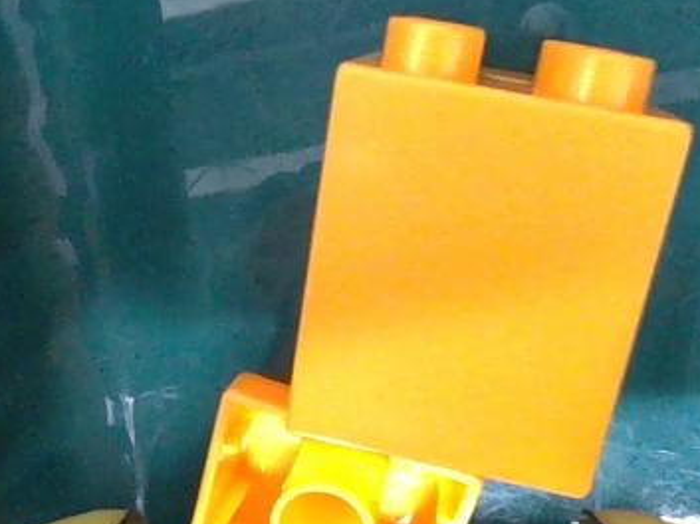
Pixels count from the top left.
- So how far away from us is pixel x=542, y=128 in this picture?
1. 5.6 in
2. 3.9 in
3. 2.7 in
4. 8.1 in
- 3
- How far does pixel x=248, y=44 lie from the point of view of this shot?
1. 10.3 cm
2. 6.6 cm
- 1
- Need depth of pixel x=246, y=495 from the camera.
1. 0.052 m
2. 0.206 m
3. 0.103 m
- 3
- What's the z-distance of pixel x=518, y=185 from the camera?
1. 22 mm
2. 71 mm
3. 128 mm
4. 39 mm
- 2
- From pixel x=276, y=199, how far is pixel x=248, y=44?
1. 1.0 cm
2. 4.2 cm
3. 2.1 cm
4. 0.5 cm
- 3
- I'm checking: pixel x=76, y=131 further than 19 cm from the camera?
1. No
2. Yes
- 1
